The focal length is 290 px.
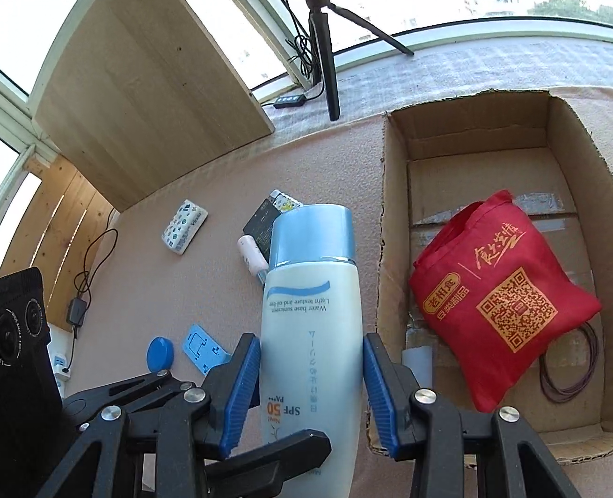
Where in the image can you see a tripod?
(324, 35)

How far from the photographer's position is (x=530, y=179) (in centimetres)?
19.2

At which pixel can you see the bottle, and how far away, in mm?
[312, 330], 107 mm

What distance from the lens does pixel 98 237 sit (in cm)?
69.7

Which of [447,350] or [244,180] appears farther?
[244,180]

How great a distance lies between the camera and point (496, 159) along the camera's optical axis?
21.8cm

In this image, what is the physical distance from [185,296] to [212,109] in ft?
0.975

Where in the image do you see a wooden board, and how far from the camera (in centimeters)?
(139,77), 37.2 centimeters

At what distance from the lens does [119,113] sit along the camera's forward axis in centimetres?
43.4

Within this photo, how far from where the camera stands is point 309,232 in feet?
0.401

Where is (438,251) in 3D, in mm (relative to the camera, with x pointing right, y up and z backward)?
(89, -1, -182)

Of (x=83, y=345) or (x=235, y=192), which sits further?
(x=83, y=345)

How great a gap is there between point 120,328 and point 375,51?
2.138 feet

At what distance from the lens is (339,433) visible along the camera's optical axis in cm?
9.5

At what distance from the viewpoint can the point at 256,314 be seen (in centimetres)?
28.0

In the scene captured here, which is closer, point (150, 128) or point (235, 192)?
point (235, 192)

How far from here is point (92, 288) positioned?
59.4 cm

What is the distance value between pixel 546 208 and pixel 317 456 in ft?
0.785

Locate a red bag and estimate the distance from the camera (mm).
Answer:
[495, 297], 130 mm

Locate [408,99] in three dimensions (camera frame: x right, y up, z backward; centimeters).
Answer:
(13.1, 19.6, -32.4)

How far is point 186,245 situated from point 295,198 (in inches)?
7.31
